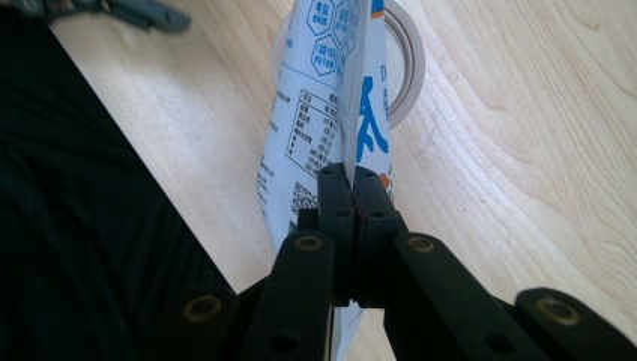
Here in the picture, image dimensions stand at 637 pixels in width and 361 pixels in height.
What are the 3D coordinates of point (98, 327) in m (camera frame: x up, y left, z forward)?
(-0.122, 0.183, 0.270)

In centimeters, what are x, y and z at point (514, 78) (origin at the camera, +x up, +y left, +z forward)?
(8.2, -15.8, 25.9)

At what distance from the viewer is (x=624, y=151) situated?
26.7cm

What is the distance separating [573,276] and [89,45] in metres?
0.436

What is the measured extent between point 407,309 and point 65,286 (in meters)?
0.307

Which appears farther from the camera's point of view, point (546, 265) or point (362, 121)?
point (546, 265)

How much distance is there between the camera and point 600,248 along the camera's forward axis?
0.901 feet

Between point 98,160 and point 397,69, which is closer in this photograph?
point 397,69

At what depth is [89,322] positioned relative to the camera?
0.878ft

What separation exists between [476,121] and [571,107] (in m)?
0.079

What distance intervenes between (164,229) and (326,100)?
0.777ft

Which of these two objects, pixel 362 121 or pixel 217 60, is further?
pixel 217 60

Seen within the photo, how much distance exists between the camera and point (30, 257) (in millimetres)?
261

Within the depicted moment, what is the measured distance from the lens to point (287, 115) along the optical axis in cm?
14.0

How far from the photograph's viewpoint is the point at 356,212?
8.6cm

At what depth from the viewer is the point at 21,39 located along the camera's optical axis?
261mm

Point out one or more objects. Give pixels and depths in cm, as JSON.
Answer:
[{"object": "bag", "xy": [323, 113], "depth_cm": 13.1}]

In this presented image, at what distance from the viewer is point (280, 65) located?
0.537ft
